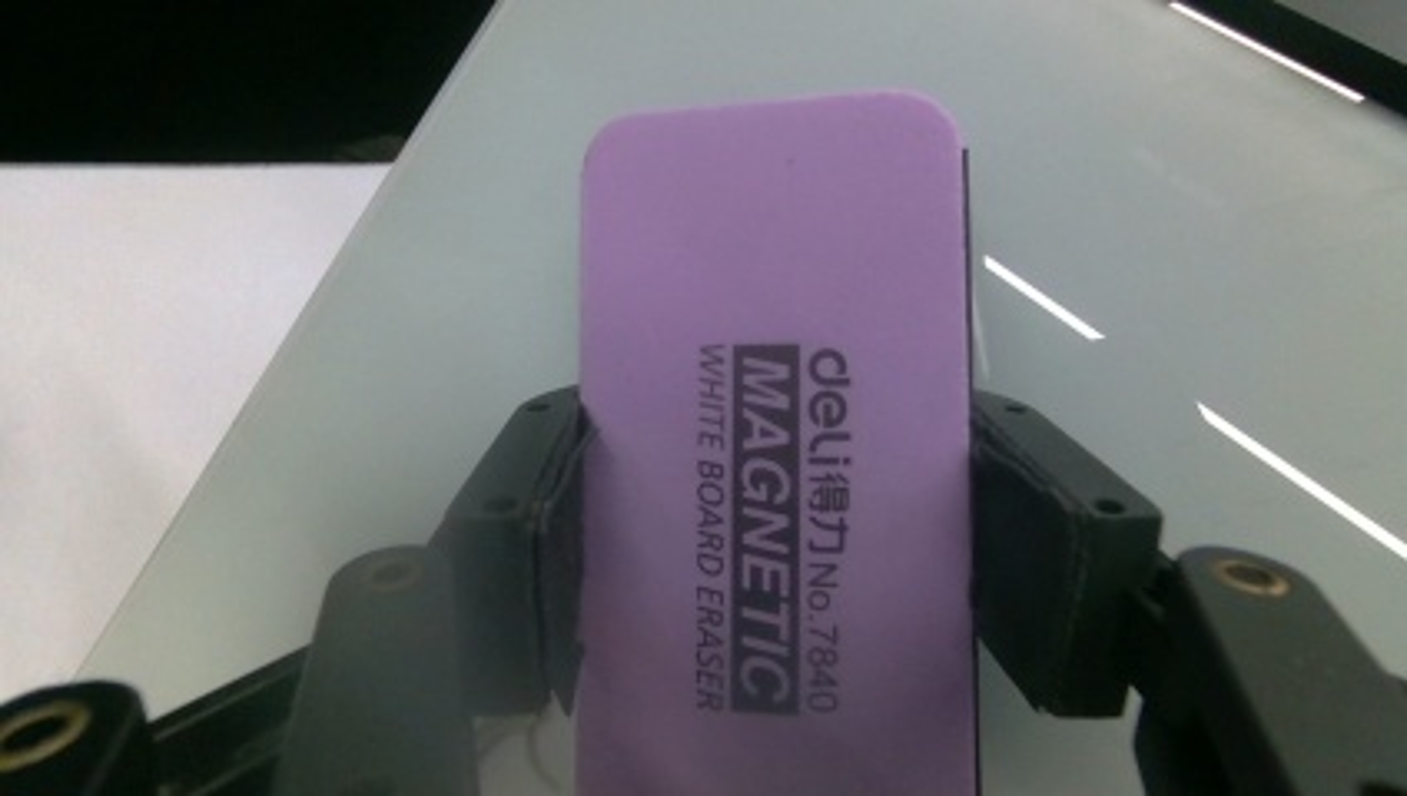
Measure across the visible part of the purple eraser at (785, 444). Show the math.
True span ≈ 4.5 cm
Opposite edges: (592, 444), (967, 444)
Apparent span = 967 - 592 = 375 px
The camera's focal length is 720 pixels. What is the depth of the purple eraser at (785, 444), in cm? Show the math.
Distance = focal length · true span / apparent span = 720 · 4.5 / 375 = 8.6 cm
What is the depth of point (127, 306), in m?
0.327
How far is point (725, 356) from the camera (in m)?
0.086
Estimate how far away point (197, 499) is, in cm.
18.9
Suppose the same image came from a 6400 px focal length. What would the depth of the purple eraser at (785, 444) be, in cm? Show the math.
Distance = focal length · true span / apparent span = 6400 · 4.5 / 375 = 76.8 cm
